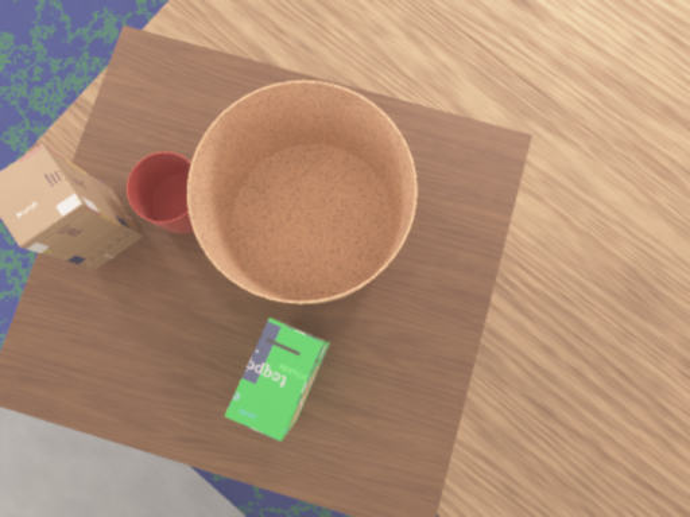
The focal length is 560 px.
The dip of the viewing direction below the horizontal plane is 81 deg.
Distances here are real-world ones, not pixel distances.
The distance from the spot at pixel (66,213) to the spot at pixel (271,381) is 0.222 m.
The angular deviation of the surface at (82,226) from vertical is 0 deg.
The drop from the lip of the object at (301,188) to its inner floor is 0.128 m.
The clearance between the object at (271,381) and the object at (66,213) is 0.184 m.
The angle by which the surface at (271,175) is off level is 0 deg.
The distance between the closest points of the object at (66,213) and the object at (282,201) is 0.085 m.
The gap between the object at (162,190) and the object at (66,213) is 0.019 m.
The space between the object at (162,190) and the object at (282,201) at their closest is 0.012 m.
